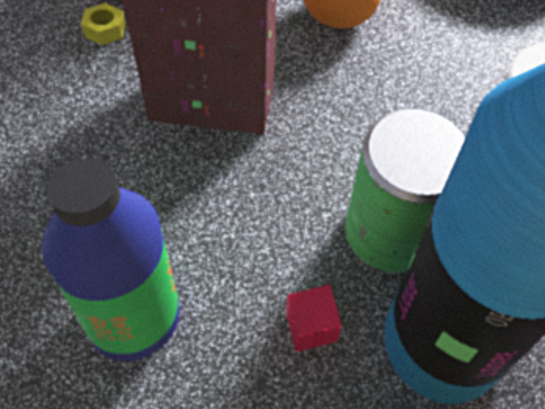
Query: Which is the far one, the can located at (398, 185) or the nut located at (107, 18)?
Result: nut
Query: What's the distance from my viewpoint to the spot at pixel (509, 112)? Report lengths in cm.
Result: 23.4
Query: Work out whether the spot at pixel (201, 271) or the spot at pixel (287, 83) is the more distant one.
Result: spot at pixel (287, 83)
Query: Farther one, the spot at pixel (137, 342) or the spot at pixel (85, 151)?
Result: spot at pixel (85, 151)
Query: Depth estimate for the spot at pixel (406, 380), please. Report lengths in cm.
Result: 43.0
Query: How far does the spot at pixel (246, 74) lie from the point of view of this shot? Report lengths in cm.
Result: 47.3
